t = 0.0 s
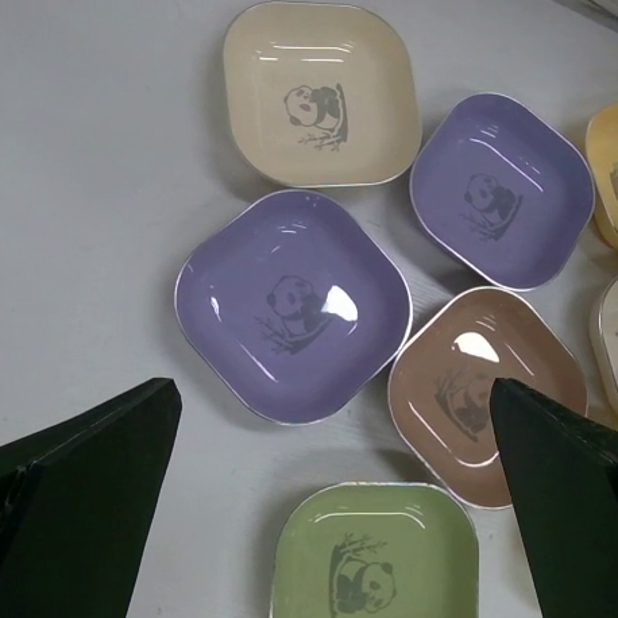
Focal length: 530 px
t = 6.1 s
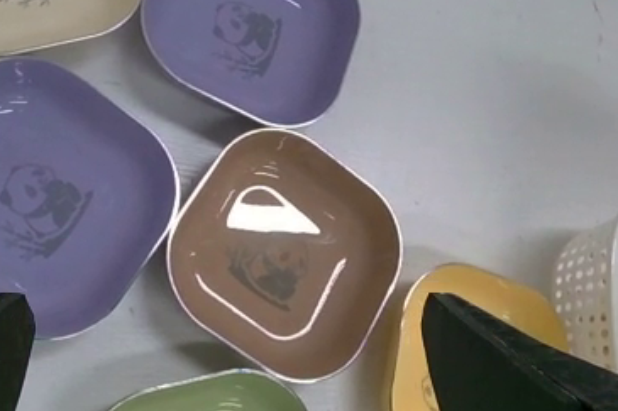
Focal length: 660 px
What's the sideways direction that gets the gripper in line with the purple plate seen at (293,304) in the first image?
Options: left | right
left
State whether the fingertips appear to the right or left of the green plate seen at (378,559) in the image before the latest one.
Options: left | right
left
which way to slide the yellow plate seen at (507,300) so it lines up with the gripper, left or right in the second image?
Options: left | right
left
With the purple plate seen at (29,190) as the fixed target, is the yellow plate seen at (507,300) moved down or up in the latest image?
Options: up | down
up
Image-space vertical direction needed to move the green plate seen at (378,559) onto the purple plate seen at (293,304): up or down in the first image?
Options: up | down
up
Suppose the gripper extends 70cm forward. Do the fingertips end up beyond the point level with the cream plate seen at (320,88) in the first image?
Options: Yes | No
Yes
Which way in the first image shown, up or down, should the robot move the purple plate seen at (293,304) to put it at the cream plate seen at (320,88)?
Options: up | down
up
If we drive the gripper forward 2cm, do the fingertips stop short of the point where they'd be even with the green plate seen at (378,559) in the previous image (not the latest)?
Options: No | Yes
Yes
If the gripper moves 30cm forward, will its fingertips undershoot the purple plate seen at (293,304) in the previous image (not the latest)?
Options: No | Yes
No
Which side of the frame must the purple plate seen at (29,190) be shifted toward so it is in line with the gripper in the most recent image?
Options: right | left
right
